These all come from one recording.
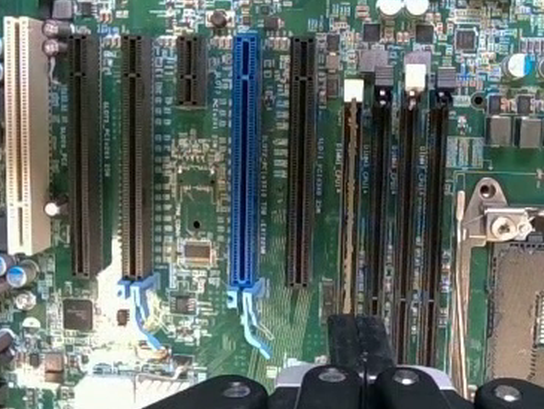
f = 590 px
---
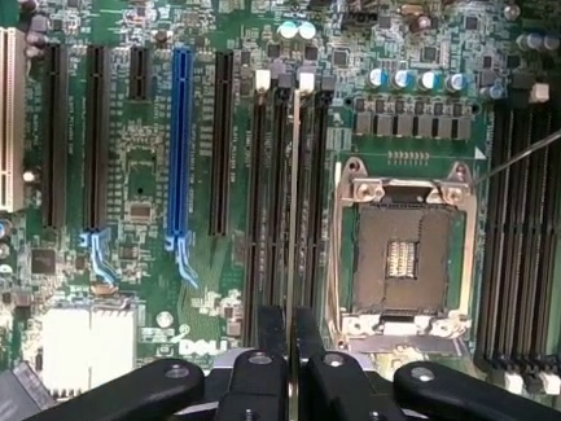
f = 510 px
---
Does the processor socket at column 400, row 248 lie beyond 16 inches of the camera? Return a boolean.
False
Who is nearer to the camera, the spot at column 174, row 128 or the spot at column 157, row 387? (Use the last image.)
The spot at column 157, row 387 is closest.
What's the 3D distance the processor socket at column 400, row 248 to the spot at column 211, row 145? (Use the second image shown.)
Around 4.4 inches, point to point.
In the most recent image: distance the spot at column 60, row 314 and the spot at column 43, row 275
Somewhere around 0.8 inches.
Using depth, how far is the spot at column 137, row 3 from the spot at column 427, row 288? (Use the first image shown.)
Just about 5.9 inches.
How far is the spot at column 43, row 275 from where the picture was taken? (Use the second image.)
Around 9.9 inches.
